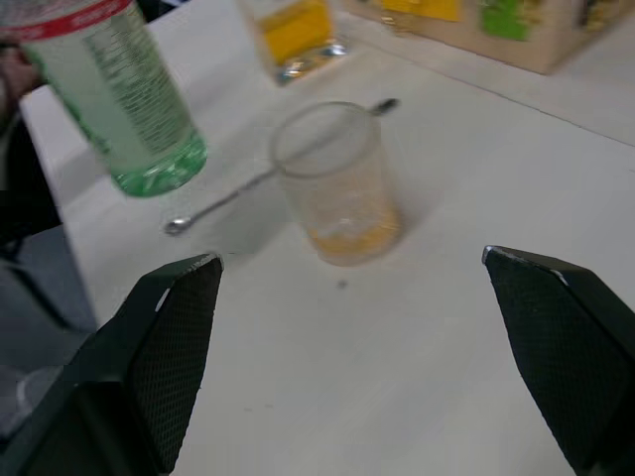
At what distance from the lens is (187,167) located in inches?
10.30

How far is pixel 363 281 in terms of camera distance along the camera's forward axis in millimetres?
275

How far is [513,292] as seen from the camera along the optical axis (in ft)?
0.299

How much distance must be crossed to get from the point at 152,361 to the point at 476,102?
1.215 ft

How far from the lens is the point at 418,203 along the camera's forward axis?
303 mm

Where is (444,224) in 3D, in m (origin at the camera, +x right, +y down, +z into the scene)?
(0.094, -0.008, 0.285)

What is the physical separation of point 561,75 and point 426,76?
4.83 inches

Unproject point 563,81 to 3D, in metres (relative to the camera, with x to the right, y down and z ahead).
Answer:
(0.220, -0.138, 0.342)

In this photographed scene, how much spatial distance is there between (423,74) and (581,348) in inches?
15.48

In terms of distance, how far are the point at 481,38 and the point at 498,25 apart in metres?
0.024

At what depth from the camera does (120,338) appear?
0.060m

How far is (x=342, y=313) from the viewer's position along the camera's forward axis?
26.4 cm

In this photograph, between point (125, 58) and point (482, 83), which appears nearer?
point (125, 58)

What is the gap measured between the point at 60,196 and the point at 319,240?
335 mm

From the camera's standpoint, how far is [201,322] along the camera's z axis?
86 mm

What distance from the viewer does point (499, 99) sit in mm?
350

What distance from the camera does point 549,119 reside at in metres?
0.320

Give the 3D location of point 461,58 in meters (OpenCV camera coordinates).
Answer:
(0.150, -0.185, 0.400)

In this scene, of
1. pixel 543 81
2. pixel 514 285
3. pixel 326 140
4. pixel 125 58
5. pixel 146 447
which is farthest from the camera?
pixel 543 81

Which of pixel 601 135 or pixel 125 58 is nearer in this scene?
pixel 125 58

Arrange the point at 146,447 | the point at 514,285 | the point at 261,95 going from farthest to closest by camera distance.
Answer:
the point at 261,95
the point at 514,285
the point at 146,447

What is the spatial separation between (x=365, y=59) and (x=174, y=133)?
0.975 ft

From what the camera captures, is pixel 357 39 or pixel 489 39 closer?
pixel 489 39
